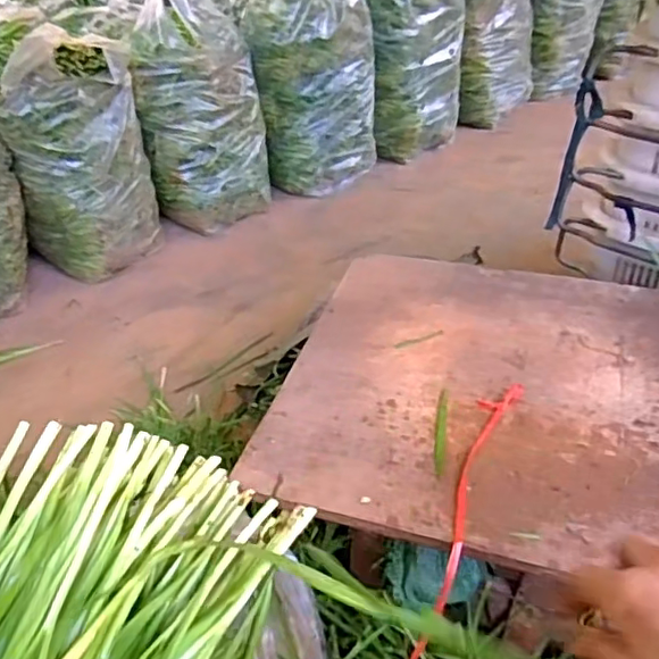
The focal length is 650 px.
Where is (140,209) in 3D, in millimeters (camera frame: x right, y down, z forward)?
(-436, -276, 1485)

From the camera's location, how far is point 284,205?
5.707ft

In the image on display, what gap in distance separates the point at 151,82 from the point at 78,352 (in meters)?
0.62

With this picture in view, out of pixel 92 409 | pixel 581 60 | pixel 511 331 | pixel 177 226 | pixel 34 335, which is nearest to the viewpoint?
pixel 511 331

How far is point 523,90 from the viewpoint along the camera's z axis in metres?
2.11

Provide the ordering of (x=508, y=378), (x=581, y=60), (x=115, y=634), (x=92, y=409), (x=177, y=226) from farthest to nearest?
1. (x=581, y=60)
2. (x=177, y=226)
3. (x=92, y=409)
4. (x=508, y=378)
5. (x=115, y=634)

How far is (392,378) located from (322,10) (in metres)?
1.20

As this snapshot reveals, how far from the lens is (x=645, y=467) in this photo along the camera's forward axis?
22.39 inches

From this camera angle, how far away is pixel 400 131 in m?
1.88

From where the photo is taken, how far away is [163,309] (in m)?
1.40

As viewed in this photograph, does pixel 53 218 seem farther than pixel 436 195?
No

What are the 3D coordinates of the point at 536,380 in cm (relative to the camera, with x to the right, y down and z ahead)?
(20.3, 5.0, 65.9)

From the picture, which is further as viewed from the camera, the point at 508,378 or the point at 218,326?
the point at 218,326

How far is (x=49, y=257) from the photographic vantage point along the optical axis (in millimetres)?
1466

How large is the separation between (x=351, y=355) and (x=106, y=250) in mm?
933

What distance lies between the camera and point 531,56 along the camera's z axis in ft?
7.16

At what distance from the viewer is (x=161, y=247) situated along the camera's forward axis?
1577 mm

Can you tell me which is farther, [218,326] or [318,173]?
[318,173]

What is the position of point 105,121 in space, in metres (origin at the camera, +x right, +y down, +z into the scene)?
(-0.468, -0.434, 1.346)

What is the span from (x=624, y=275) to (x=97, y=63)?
104.0 cm

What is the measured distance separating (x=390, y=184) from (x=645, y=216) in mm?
965

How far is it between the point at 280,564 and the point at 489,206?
1505 mm

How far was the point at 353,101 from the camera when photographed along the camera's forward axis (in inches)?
67.51
